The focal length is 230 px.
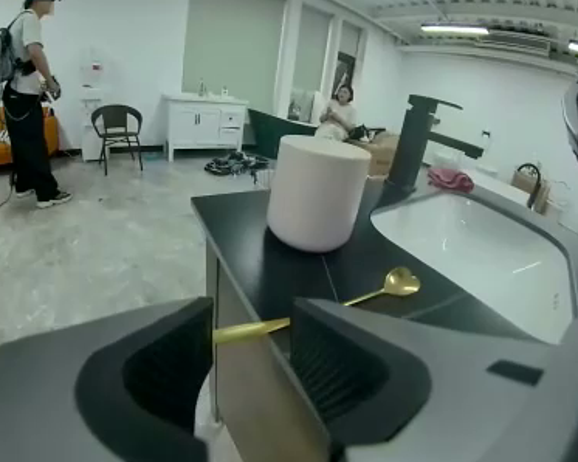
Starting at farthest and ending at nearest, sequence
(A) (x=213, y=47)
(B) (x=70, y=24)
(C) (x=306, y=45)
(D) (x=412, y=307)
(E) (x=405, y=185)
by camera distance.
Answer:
(C) (x=306, y=45) → (A) (x=213, y=47) → (B) (x=70, y=24) → (E) (x=405, y=185) → (D) (x=412, y=307)

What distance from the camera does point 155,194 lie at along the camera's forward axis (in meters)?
1.740

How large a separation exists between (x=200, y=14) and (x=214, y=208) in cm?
341.7

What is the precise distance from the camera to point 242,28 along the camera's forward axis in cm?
247.6

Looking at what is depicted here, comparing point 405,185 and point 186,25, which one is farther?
point 186,25

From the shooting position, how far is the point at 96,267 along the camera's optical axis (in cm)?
97.2

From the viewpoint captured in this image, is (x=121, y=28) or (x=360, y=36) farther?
(x=360, y=36)

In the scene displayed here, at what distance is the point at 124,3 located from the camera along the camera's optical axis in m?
1.460

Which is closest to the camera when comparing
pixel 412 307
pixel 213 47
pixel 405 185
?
pixel 412 307

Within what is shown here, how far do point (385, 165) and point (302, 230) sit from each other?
356.4 centimetres

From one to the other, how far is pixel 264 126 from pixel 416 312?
319.2 centimetres

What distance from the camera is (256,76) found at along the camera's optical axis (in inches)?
118.98

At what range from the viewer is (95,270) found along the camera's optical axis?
0.953 meters

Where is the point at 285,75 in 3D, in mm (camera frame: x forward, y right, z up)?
(3183, 15, 2443)

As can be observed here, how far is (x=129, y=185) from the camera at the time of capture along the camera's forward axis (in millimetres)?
1776

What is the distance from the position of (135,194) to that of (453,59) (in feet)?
19.325

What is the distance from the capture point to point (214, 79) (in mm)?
2681

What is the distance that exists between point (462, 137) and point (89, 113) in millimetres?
6115

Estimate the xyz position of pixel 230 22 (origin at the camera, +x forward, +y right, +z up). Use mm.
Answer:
(2329, -721, 2822)

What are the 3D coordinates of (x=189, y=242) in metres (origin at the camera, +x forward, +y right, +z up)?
(1.347, -0.598, -0.084)

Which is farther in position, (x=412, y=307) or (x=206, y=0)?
(x=206, y=0)

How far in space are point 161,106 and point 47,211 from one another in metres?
1.966

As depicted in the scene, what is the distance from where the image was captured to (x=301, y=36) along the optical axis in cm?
303.6
